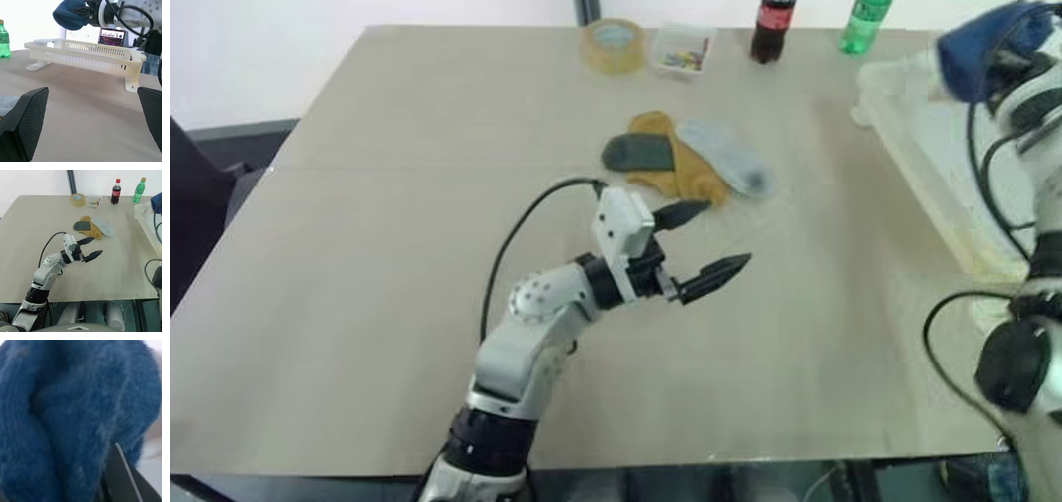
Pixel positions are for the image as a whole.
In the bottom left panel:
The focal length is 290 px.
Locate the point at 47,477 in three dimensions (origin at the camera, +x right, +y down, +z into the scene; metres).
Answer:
(-0.007, 0.012, 0.062)

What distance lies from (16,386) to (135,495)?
36 millimetres

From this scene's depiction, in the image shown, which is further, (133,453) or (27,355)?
(133,453)

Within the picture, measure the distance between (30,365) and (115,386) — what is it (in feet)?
0.072

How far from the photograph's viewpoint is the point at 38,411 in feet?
0.239

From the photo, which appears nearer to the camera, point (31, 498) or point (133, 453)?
point (31, 498)

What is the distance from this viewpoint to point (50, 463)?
6.4cm

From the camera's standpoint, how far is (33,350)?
74 millimetres

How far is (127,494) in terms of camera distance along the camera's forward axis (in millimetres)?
65

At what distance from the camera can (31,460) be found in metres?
0.061

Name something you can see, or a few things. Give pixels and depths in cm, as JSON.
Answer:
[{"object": "sock", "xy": [50, 426], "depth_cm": 7.0}]

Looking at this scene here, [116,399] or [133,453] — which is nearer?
[116,399]

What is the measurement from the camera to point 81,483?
63mm

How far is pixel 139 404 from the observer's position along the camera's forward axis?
0.299ft

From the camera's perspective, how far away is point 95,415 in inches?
2.55

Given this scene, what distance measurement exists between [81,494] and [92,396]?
0.021 metres

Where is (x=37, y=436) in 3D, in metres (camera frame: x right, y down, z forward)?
(-0.010, 0.003, 0.065)

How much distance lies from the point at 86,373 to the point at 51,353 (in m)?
0.016
